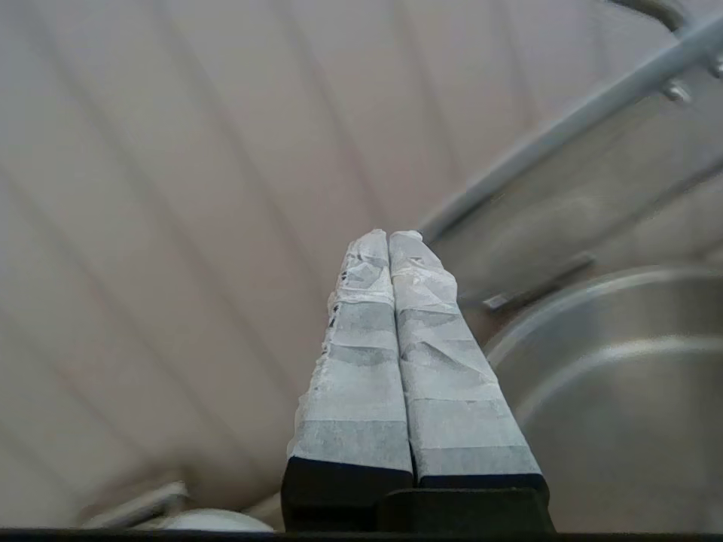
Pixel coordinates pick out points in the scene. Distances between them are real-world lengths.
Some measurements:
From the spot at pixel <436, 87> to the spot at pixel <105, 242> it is 28 centimetres.
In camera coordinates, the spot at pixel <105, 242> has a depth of 37 centimetres.
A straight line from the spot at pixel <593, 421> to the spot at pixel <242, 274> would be 32 centimetres long.
